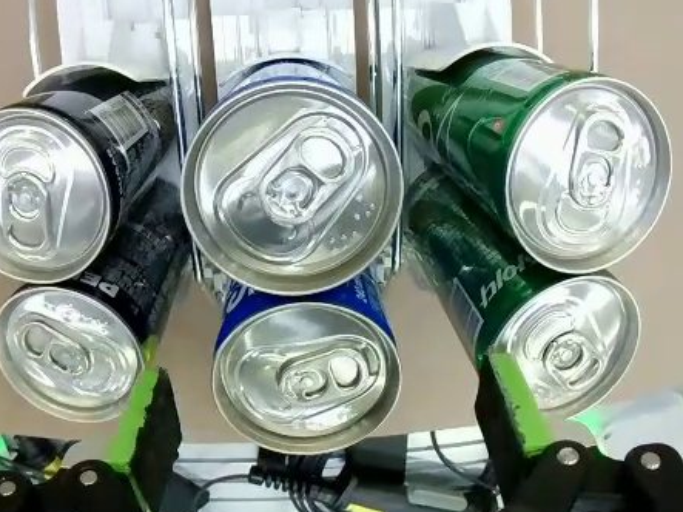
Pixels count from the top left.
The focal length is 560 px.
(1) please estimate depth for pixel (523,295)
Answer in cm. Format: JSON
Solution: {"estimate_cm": 14.5}
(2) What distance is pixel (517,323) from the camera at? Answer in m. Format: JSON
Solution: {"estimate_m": 0.145}
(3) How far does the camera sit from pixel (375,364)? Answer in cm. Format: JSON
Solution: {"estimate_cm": 14.6}
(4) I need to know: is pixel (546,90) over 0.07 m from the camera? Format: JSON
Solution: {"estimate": true}
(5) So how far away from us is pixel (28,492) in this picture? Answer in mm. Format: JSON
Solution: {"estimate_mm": 89}
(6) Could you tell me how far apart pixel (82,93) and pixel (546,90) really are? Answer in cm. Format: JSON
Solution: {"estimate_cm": 13.2}
